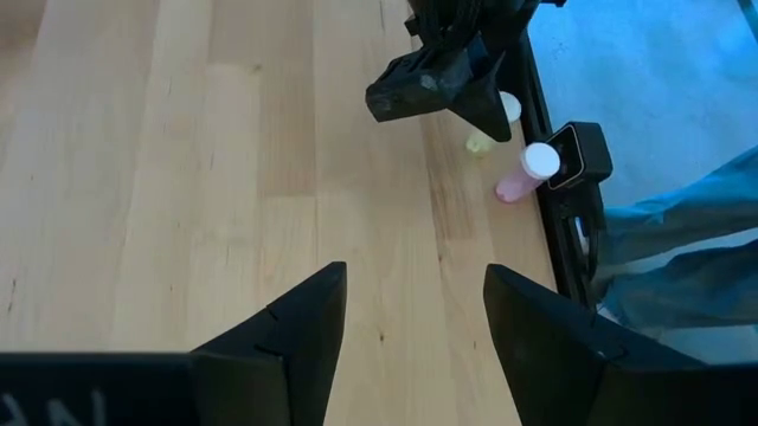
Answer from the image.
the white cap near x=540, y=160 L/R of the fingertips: right
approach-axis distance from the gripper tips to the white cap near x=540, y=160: 0.175 meters
